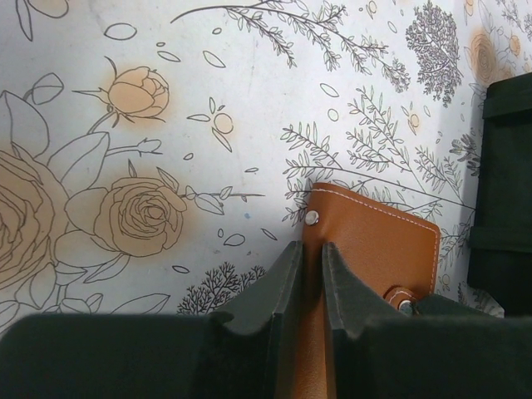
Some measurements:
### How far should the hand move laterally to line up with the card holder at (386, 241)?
Right by 35 mm

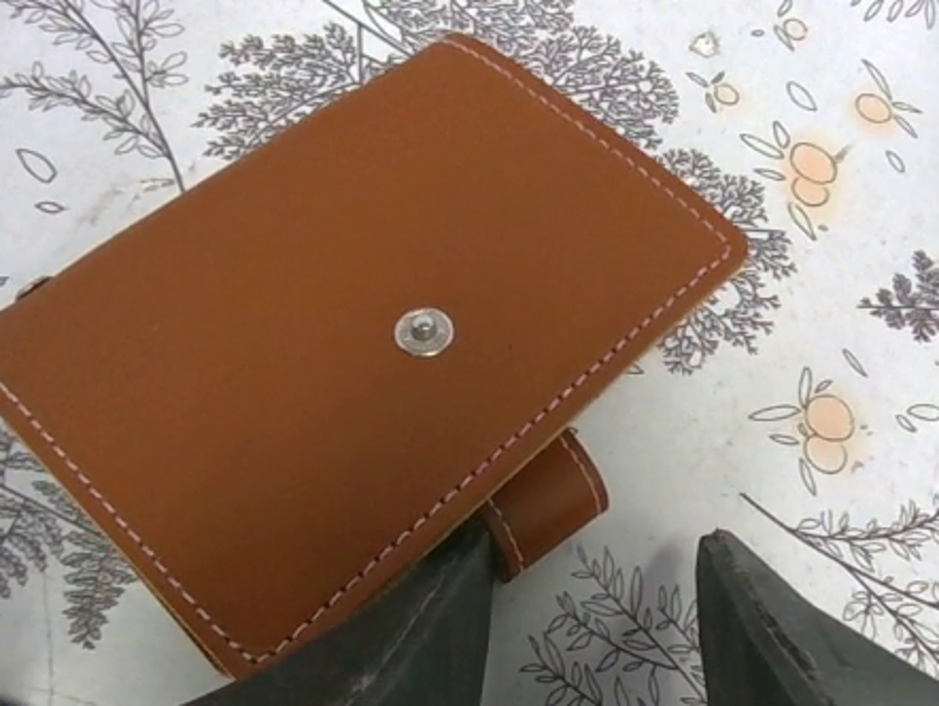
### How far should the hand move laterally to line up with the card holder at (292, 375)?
Left by 43 mm

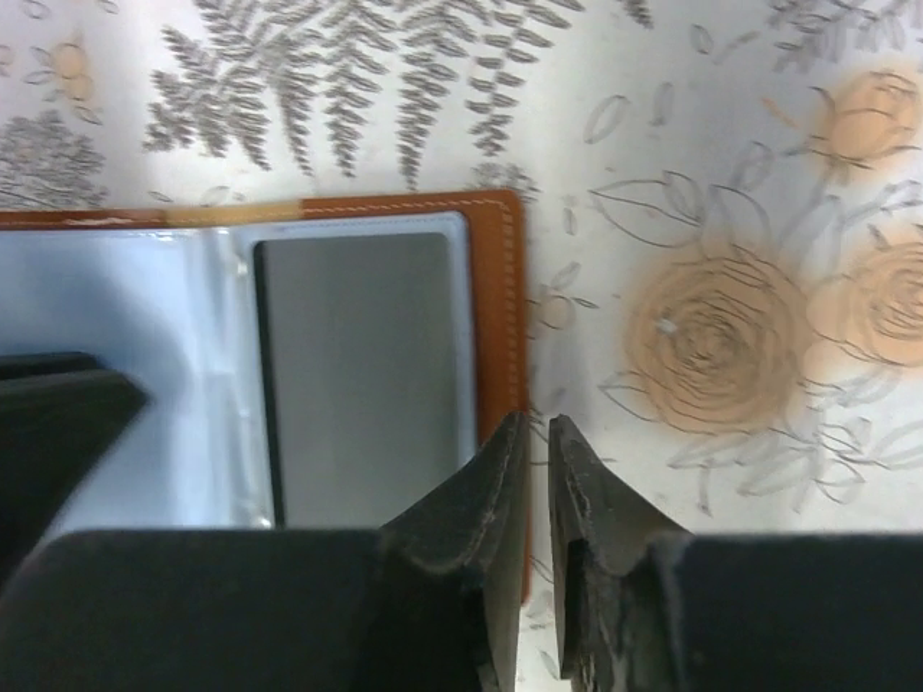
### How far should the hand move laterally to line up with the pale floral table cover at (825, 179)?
Right by 62 mm

